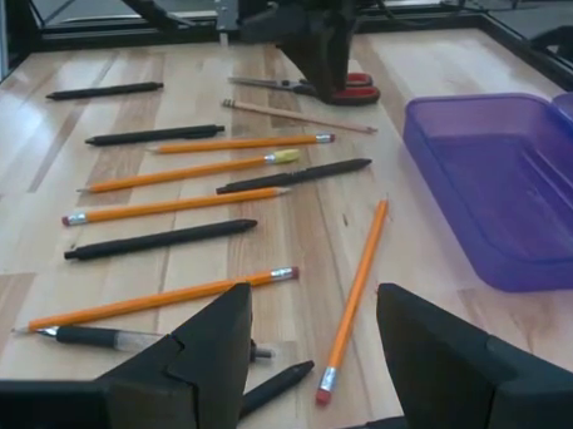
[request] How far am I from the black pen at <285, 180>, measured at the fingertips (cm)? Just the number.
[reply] 25.6
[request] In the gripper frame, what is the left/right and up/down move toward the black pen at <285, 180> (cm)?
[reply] left 0.5 / down 3.0
